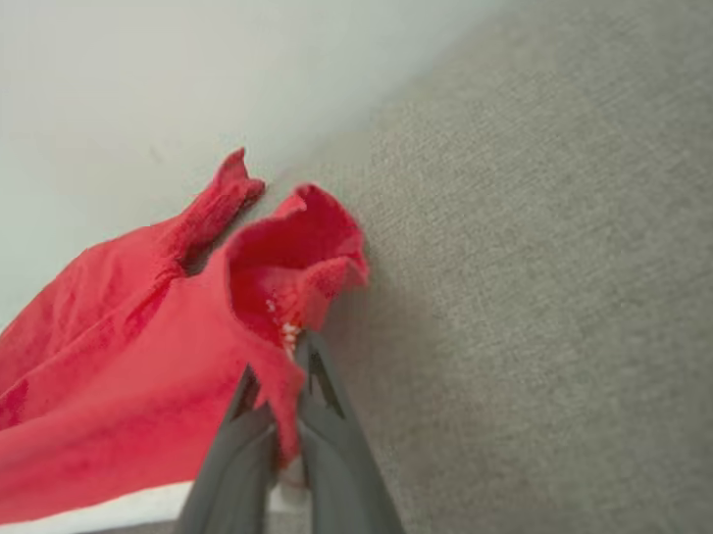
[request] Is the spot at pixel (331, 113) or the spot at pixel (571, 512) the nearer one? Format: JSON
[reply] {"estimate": "spot at pixel (571, 512)"}
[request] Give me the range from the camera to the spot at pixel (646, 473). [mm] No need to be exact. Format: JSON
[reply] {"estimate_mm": 120}
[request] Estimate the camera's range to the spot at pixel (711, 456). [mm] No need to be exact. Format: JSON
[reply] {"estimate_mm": 116}
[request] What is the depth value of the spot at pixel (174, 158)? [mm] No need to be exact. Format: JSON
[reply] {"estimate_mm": 415}
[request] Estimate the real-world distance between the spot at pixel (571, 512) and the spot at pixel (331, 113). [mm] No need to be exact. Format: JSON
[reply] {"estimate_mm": 354}
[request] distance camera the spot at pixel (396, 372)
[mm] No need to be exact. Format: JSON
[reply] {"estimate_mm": 170}
